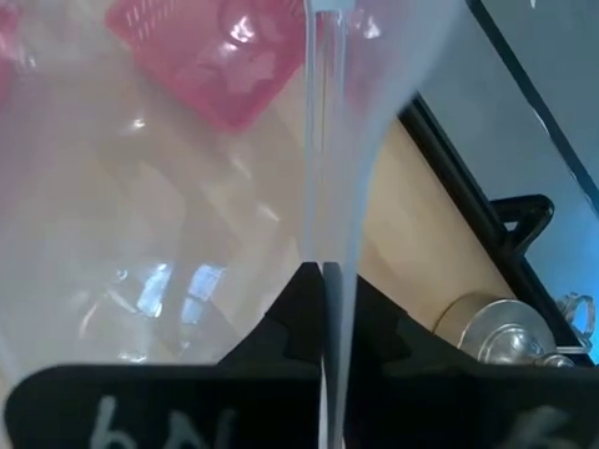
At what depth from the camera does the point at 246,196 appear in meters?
0.346

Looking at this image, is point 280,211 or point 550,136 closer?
point 280,211

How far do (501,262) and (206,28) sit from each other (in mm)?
367

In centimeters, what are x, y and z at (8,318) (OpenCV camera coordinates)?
(-20.5, 6.6, 27.3)

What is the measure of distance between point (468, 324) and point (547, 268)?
161.3 centimetres

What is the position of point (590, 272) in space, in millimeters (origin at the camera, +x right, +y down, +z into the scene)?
(1266, 209, 1842)

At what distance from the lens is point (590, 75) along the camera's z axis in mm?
1889

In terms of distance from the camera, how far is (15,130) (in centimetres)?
27.9

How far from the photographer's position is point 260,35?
0.352 meters

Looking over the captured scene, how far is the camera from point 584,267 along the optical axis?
71.91 inches

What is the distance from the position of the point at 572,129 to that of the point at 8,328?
7.016ft

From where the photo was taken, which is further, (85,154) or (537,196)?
(537,196)

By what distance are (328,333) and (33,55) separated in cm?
31.9

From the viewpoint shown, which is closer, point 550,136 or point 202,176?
point 202,176

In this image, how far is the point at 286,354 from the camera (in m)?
0.064

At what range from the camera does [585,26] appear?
1.888 m

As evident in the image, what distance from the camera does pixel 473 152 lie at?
1.613 metres

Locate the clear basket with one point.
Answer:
(326, 251)
